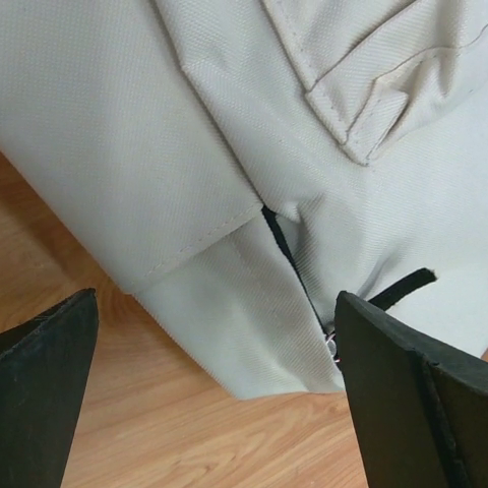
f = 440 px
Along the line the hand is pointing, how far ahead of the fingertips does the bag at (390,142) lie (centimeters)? 4.5
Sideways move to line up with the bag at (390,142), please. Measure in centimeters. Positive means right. +6.1
